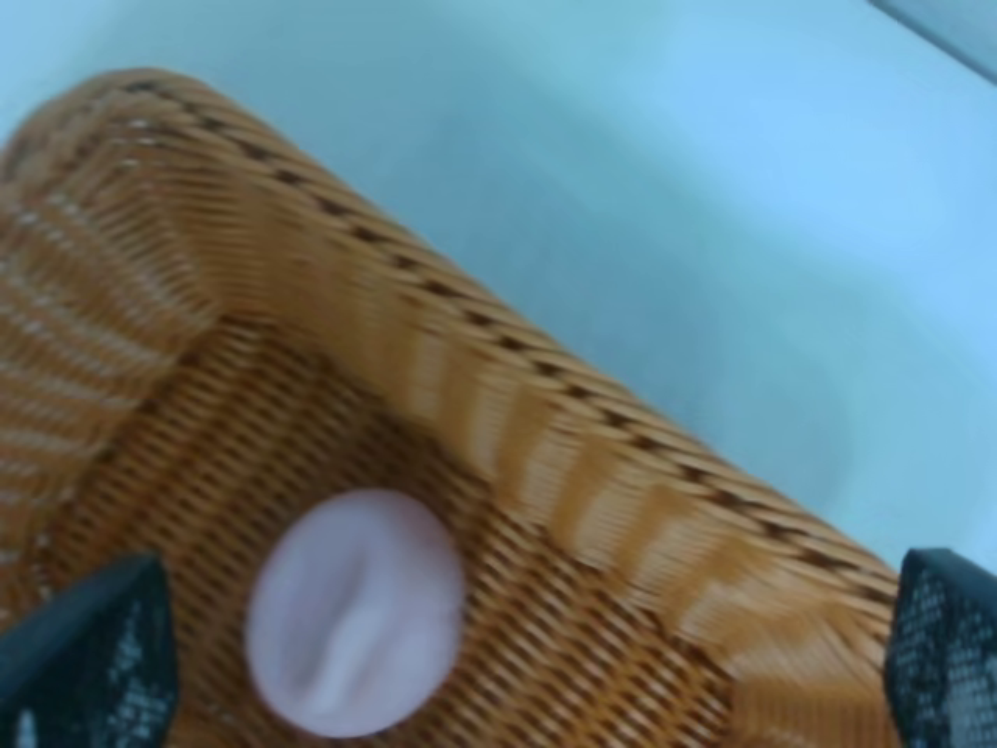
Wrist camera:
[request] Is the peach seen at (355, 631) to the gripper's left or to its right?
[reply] left
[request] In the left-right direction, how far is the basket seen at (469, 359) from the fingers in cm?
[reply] left: 0.7
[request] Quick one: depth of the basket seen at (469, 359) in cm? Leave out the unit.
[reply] 24.7
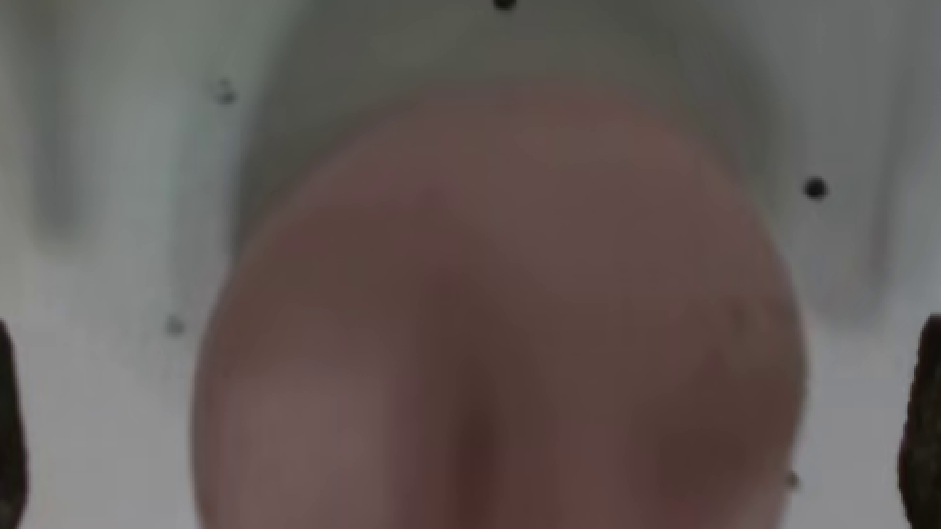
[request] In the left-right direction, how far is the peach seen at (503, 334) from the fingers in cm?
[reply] right: 0.5
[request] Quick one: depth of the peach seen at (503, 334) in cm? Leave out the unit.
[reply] 11.5
